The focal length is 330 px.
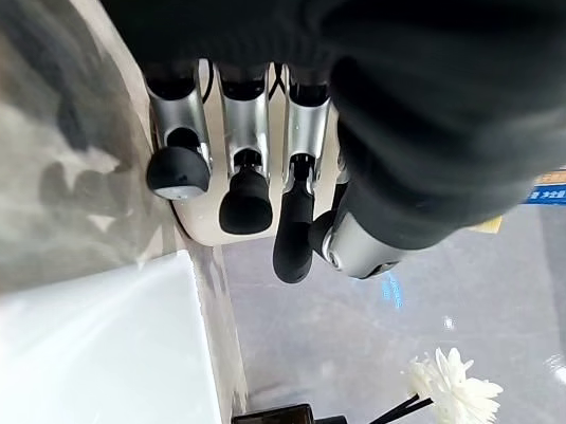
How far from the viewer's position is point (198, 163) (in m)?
0.116

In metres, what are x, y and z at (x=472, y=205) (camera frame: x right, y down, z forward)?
(0.038, -0.001, 0.066)

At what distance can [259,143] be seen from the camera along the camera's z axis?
14.8cm

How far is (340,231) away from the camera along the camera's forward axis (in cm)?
10.4

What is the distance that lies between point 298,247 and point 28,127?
0.090 metres

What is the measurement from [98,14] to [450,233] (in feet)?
0.445

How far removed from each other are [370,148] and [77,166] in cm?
7.8

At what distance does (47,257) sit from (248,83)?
8.5 cm

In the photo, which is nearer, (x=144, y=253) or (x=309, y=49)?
(x=309, y=49)

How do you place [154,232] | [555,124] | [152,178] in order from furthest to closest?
[154,232], [152,178], [555,124]

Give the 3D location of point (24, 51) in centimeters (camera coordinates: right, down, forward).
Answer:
(-5.5, -3.4, 7.6)

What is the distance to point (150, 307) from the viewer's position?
0.405 feet

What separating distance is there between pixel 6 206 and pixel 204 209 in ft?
0.433

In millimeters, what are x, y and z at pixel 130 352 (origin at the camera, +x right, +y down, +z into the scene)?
(-45, 42, 98)

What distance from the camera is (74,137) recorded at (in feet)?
0.307

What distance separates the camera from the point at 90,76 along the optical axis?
0.109 m

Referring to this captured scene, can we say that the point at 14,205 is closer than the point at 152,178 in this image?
Yes

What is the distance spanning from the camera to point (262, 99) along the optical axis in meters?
0.136

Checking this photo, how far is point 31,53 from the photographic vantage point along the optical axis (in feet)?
0.256

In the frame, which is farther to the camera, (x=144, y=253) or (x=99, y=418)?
(x=144, y=253)

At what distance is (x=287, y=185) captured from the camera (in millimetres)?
152

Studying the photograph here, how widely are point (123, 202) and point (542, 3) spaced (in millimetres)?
121

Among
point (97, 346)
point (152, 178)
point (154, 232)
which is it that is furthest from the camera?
point (154, 232)
